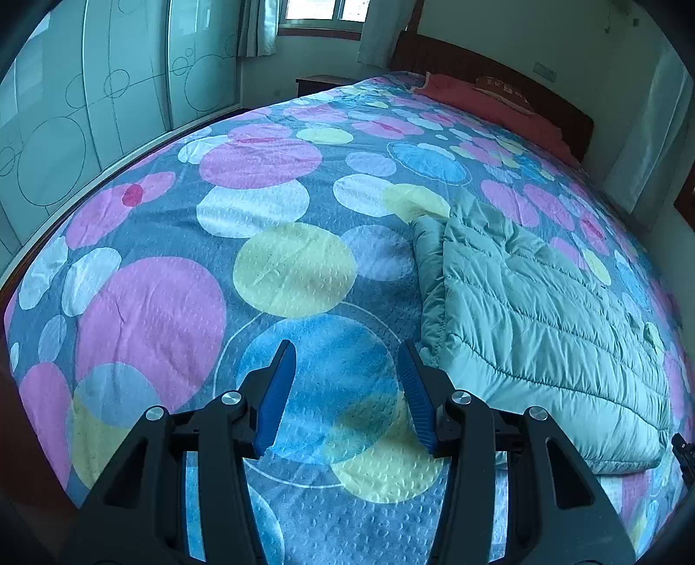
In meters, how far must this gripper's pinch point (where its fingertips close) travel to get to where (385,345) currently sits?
0.075

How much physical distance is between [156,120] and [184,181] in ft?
5.860

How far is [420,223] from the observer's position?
0.253 metres

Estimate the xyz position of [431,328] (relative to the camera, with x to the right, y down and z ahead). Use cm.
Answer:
(6.0, 3.4, 18.3)

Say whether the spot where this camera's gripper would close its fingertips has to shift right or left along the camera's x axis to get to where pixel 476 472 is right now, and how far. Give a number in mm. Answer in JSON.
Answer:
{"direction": "right", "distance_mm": 30}

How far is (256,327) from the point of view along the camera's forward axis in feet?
0.609

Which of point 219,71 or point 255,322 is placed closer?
point 255,322

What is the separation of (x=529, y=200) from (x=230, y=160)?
555mm

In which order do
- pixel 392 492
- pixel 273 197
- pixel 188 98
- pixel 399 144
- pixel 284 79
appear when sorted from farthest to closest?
pixel 284 79, pixel 188 98, pixel 399 144, pixel 273 197, pixel 392 492

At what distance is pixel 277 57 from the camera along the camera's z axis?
1542 mm

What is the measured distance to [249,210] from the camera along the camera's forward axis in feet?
0.852

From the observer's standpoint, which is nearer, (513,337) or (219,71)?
(513,337)

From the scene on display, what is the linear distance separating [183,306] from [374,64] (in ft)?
5.760

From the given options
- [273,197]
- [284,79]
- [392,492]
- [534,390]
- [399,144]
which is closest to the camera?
[392,492]

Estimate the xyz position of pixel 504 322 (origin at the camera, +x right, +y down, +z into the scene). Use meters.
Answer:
(0.114, 0.030, 0.170)

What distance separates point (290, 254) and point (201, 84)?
217.8cm

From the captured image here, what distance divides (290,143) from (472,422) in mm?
430

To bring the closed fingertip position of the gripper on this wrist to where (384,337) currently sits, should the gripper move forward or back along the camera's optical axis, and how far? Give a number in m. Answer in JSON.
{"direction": "forward", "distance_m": 0.072}

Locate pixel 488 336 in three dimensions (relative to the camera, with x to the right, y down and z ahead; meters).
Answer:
(0.096, 0.038, 0.163)

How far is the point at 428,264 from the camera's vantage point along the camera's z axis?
0.219 metres

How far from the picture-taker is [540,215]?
0.412 m

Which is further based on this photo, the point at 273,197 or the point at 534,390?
the point at 273,197

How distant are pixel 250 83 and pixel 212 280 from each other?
8.016 ft

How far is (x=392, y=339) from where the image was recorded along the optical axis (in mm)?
203

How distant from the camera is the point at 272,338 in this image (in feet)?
0.600

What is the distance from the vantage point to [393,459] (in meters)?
0.141

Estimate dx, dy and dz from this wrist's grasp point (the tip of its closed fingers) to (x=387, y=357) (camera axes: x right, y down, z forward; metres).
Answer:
(0.029, 0.022, 0.062)
